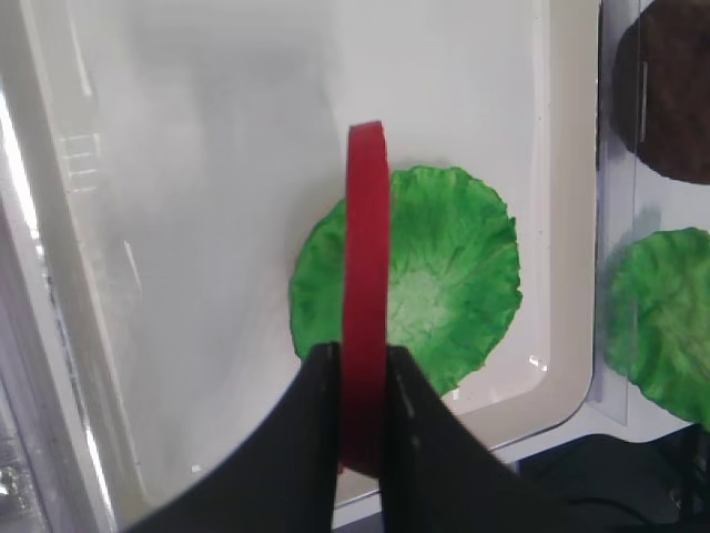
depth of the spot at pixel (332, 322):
24.2 cm
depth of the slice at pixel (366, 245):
10.0 cm
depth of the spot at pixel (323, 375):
10.0 cm
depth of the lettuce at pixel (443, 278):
26.2 cm
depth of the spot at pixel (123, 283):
23.0 cm
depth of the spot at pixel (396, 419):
8.8 cm
